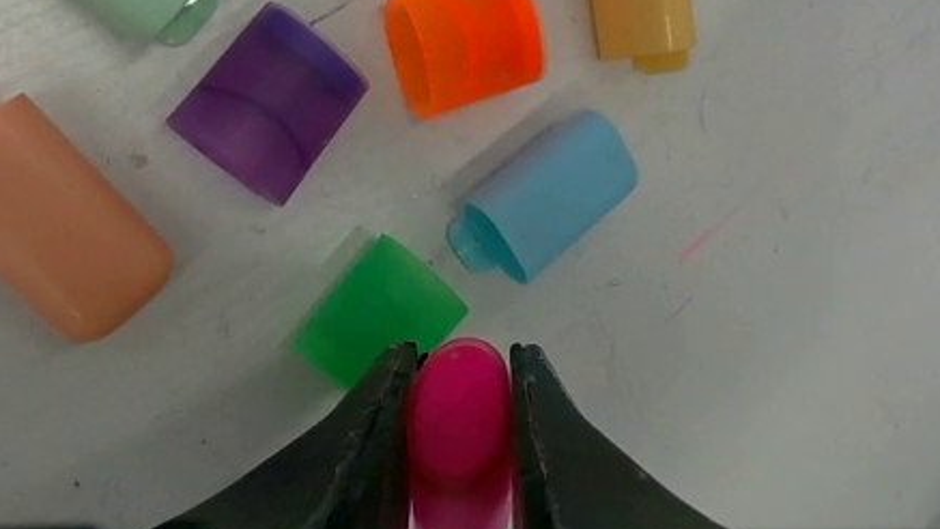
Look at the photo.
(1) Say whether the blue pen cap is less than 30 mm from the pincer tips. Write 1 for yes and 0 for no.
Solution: 0
